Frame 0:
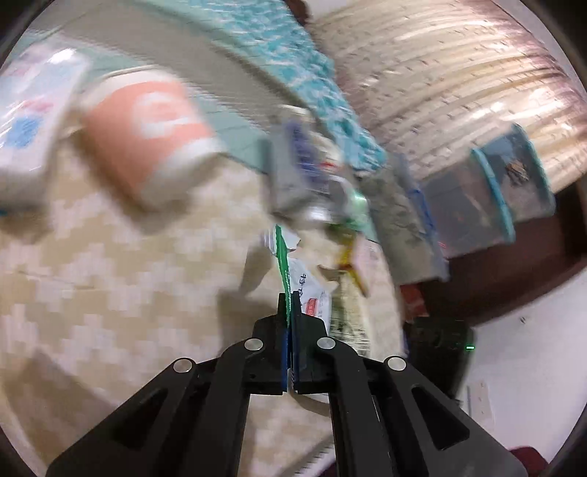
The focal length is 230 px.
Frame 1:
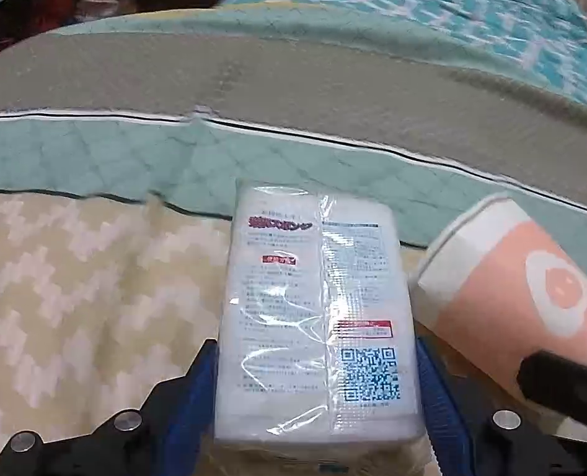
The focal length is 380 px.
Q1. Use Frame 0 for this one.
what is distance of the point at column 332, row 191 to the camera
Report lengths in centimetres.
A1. 28.1

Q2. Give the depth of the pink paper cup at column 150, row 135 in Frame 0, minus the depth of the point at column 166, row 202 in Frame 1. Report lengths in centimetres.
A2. -10.4

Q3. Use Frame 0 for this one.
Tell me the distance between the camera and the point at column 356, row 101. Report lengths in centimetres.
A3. 137.1

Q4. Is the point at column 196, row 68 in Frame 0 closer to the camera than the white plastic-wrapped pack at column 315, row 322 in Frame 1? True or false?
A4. False

